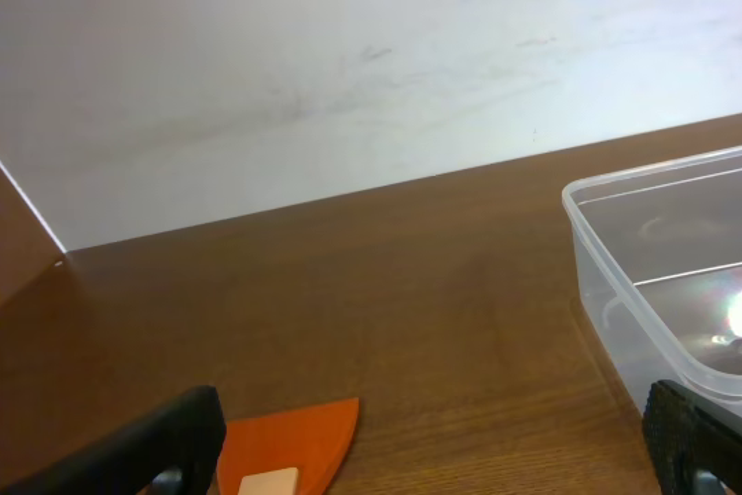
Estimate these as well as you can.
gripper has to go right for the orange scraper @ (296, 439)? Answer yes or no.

No.

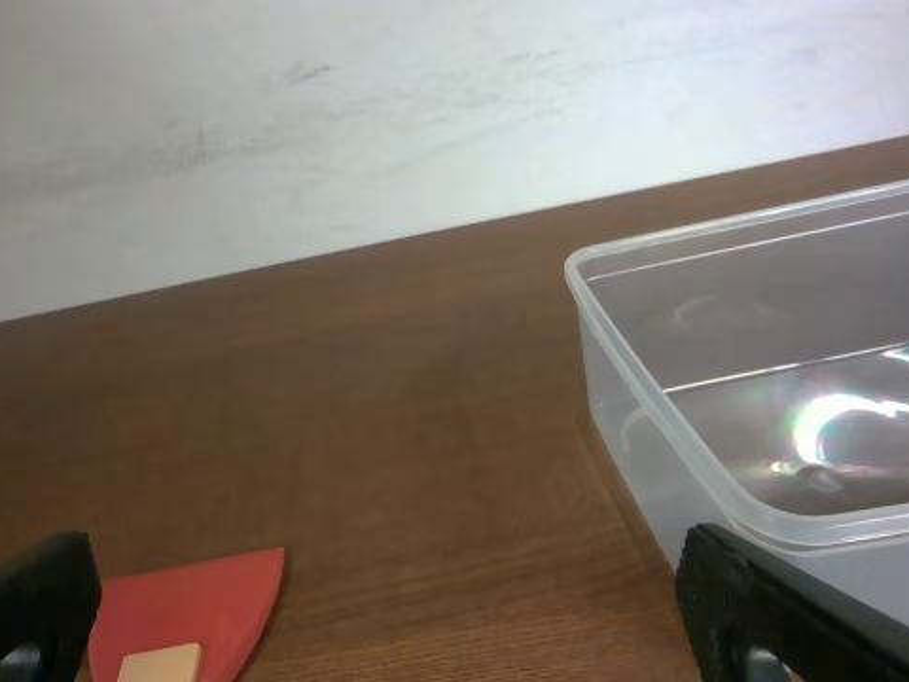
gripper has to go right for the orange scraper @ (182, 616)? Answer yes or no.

No.

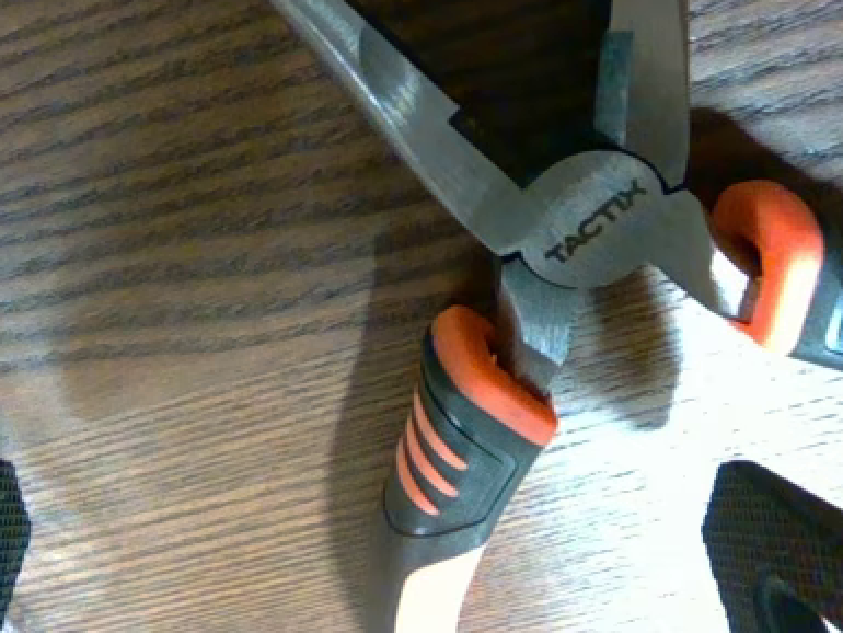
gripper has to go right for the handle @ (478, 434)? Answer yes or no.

Yes.

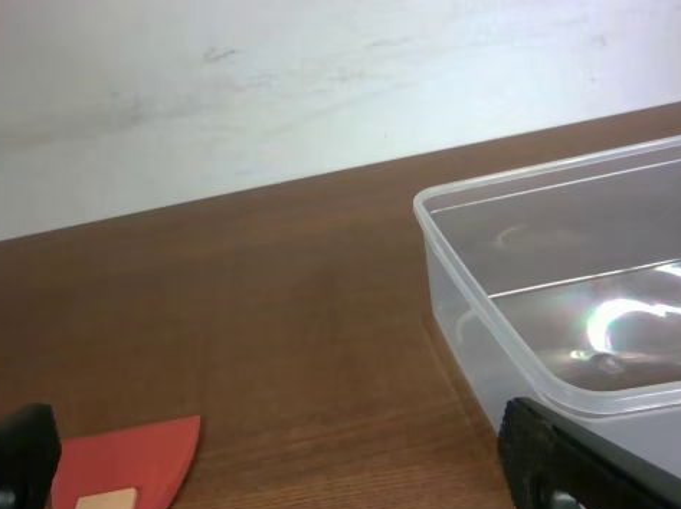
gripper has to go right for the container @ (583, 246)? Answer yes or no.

Yes.

